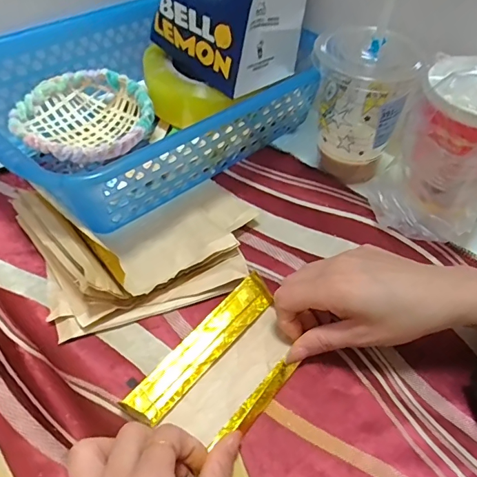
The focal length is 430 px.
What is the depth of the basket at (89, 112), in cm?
42.6
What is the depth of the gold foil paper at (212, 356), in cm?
29.9
